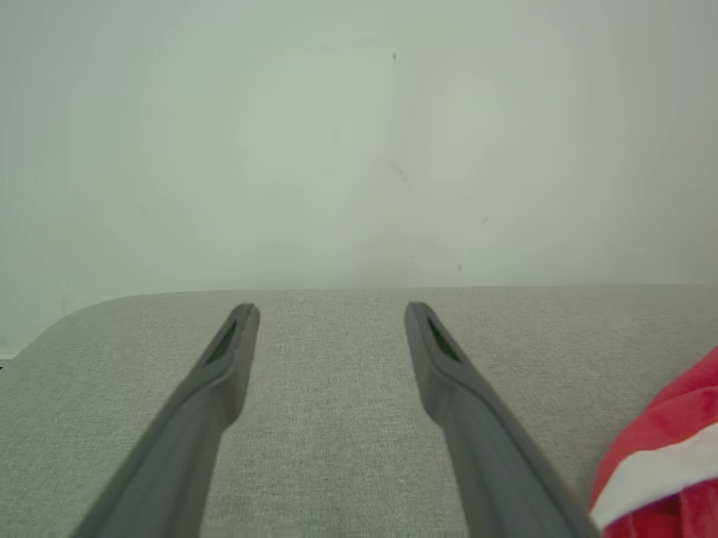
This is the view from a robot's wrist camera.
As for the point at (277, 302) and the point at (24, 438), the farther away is the point at (277, 302).
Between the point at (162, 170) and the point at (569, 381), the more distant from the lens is the point at (162, 170).
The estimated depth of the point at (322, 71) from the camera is 20 inches.
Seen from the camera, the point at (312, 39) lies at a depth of 20 inches.
